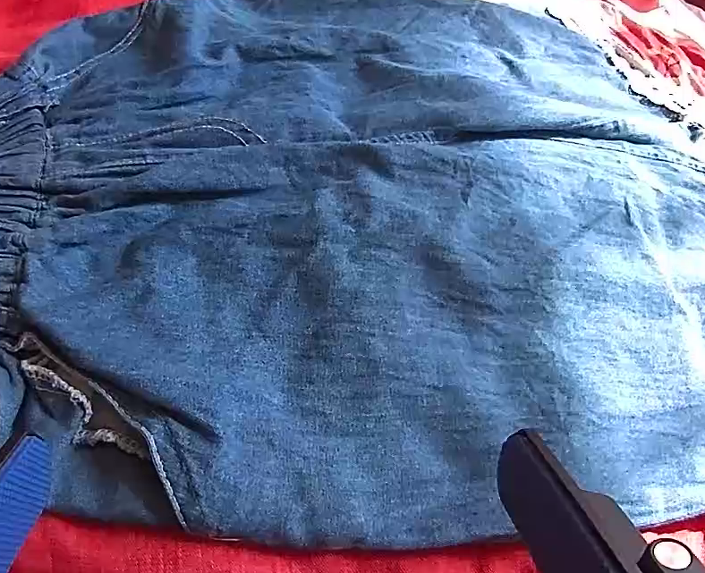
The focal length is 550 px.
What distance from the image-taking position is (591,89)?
0.37 meters

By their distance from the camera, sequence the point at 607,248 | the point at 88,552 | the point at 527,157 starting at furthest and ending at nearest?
the point at 527,157
the point at 607,248
the point at 88,552

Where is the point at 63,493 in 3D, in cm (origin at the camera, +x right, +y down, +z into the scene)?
(-8.6, 6.4, 14.2)

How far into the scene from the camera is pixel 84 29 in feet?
0.91

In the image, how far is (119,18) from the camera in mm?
288

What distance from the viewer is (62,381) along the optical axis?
0.15 meters

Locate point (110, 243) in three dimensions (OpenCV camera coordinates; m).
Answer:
(-0.090, -0.016, 0.192)

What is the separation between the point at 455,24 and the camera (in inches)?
14.10

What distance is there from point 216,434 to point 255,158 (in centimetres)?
12.1

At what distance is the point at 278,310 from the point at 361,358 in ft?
0.11

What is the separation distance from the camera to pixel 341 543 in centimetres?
15.5

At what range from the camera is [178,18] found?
0.933 feet

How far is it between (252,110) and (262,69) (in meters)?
0.05

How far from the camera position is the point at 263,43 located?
28.6cm

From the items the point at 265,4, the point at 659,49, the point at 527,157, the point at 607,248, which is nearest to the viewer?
the point at 607,248

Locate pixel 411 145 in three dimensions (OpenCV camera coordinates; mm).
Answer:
(28, -65, 248)

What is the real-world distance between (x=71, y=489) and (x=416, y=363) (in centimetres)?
12.3

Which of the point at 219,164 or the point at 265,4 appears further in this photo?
the point at 265,4

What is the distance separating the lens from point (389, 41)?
0.31 meters

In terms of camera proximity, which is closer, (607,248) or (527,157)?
(607,248)

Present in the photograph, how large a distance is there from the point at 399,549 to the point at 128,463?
89 mm

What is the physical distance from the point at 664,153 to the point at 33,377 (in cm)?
35.7

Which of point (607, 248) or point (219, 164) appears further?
point (607, 248)
